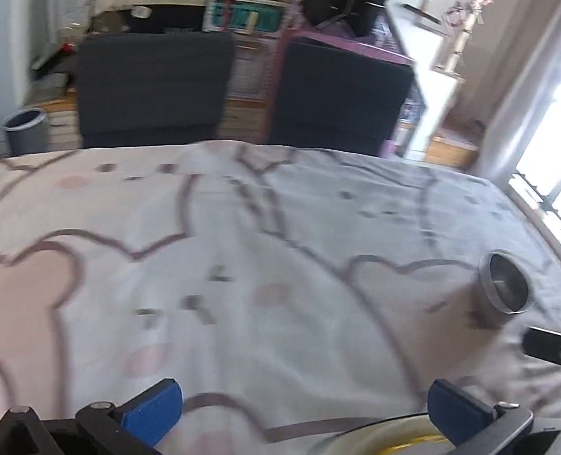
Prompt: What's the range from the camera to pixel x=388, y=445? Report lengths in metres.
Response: 0.215 metres.

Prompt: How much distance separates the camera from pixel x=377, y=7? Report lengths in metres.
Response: 1.744 metres.

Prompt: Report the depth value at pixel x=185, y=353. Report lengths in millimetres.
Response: 308 millimetres.

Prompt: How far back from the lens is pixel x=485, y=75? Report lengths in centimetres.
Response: 265.1 centimetres.

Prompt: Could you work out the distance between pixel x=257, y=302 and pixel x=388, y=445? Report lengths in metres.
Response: 0.196 metres.

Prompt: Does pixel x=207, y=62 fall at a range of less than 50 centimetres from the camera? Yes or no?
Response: No.

